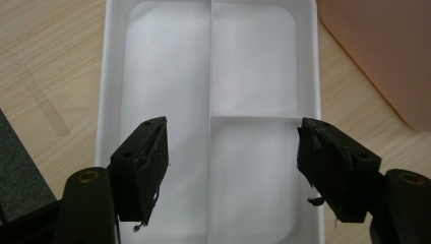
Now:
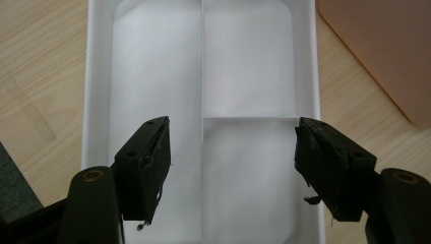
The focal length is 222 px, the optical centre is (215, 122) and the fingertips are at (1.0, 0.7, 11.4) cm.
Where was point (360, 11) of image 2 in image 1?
[359, 20]
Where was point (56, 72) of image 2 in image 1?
[72, 71]
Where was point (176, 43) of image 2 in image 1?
[185, 46]
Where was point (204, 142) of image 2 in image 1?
[210, 140]
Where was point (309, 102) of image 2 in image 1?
[310, 103]
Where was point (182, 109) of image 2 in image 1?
[189, 108]
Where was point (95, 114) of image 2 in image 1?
[108, 110]
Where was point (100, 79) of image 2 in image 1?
[113, 78]
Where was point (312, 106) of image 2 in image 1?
[313, 107]
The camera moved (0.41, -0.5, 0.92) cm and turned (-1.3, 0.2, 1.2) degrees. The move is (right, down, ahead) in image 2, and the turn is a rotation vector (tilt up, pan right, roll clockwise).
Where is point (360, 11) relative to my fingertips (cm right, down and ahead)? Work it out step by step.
Same point in image 1: (359, 20)
Lens distortion: small
Without the rotation = (359, 20) rotated by (1.3, -0.2, -1.2) degrees = (357, 11)
Shift in x = 357 - 360 = -3 px, too small to triangulate
Depth ≈ 14.7 cm
Right of the camera = (x - centre x) * depth / focal length = (360 - 215) * 14.7 / 222 = 9.6 cm
Down from the camera = (y - centre y) * depth / focal length = (11 - 122) * 14.7 / 222 = -7.3 cm
From the fingertips = (right, down, depth) - fingertips = (9.6, -7.3, 14.7) - (1.0, 0.7, 11.4) = (8.6, -8.0, 3.3) cm
Between the fingers? no
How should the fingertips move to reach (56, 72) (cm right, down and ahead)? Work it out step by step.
Same point in image 1: (72, 71)
Lens distortion: small
Without the rotation = (72, 71) rotated by (1.3, -0.2, -1.2) degrees = (69, 69)
Shift in x = 69 - 56 = 13 px
Pixels from centre = 69 - 215 = -146 px
Depth = (focal length * move right - pixels from centre * move ahead) / shift = (222 * 0.41 - (-146) * 0.92) / 13 = (91.02 - (-134.32)) / 13 = 225.34 / 13 = 17.3 cm
Right of the camera ≈ -12.6 cm
Down from the camera ≈ -3.9 cm
From the fingertips = (right, down, depth) - fingertips = (-12.6, -3.9, 17.3) - (1.0, 0.7, 11.4) = (-13.6, -4.6, 5.9) cm
Between the fingers? no
